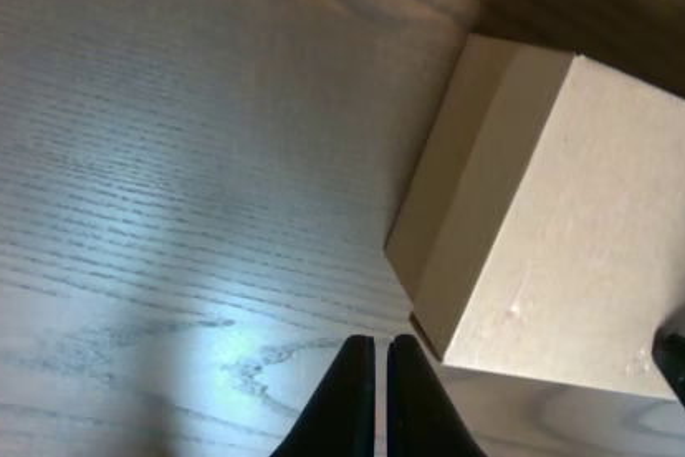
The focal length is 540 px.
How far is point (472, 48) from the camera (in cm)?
27.7
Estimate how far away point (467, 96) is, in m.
0.27
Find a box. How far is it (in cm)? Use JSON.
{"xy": [611, 219], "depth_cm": 22.0}
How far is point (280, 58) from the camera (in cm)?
26.7
